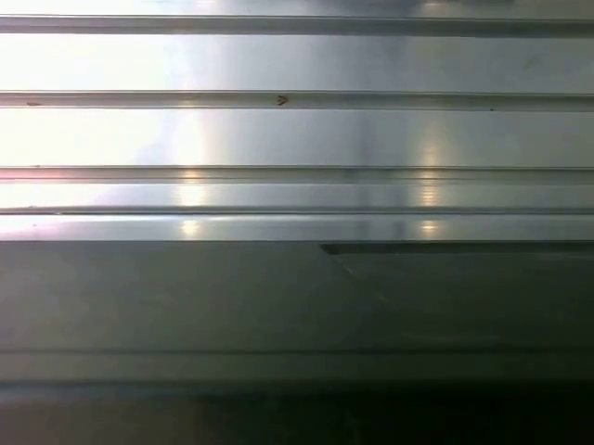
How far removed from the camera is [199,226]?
0.686ft

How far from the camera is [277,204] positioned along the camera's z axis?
0.209 meters

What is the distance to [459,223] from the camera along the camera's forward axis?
0.212 m

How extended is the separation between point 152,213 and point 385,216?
0.433ft

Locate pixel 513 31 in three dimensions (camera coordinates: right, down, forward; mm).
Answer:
(119, -106, 198)

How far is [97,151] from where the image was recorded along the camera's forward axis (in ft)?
0.647

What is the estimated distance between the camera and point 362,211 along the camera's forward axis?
21.1 centimetres

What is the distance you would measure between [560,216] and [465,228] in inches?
2.24

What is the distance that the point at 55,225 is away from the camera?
0.205m

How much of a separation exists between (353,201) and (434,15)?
10.9 centimetres

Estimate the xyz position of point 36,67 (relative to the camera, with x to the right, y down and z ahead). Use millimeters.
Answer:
(-137, -84, 193)

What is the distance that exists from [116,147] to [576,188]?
261mm

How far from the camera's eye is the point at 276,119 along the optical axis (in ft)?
0.652

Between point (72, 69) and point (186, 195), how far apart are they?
88 mm

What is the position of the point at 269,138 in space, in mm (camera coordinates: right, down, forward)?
(-14, -48, 199)

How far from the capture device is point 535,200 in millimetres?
212

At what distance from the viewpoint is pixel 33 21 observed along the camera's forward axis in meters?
0.191

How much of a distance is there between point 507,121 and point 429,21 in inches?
2.72
